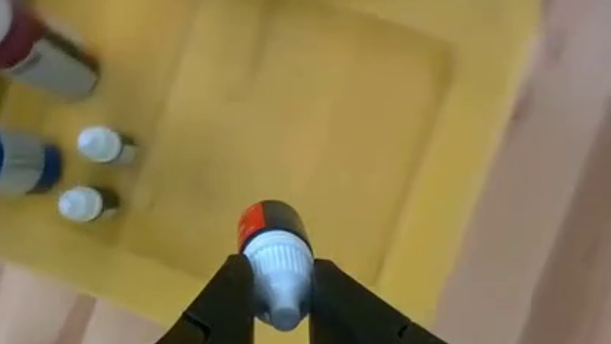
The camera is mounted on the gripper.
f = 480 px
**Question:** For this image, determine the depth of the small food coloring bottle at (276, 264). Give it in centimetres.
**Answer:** 9.8 centimetres

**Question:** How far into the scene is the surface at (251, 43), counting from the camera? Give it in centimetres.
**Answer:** 26.6 centimetres

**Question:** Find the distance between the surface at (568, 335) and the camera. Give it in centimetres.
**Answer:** 26.1 centimetres

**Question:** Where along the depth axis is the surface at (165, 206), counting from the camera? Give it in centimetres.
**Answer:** 25.9 centimetres

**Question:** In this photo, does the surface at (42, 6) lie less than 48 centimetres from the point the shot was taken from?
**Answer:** yes

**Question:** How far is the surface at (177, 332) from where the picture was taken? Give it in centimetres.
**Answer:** 6.7 centimetres

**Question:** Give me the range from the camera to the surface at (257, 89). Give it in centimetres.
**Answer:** 26.4 centimetres

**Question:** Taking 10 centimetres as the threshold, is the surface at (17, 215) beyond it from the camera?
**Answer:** yes

